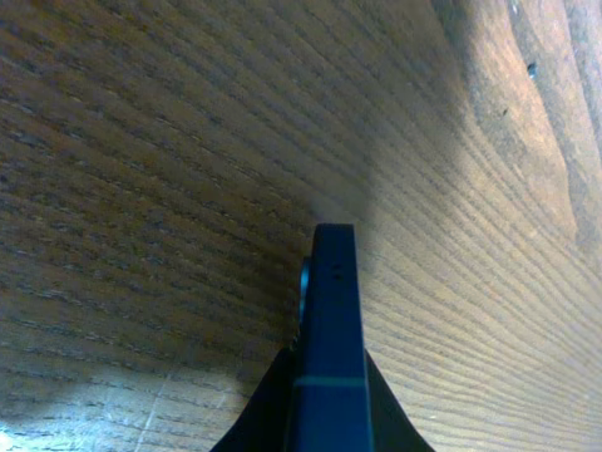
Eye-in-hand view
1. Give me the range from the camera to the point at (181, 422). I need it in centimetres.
Its depth is about 9 cm.
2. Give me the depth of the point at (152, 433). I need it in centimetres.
9 cm or so.
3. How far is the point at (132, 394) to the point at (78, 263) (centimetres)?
Best guess: 3 cm.
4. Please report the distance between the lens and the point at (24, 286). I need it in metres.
About 0.07 m.
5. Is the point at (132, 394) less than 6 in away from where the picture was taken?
Yes
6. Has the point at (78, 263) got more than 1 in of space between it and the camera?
Yes
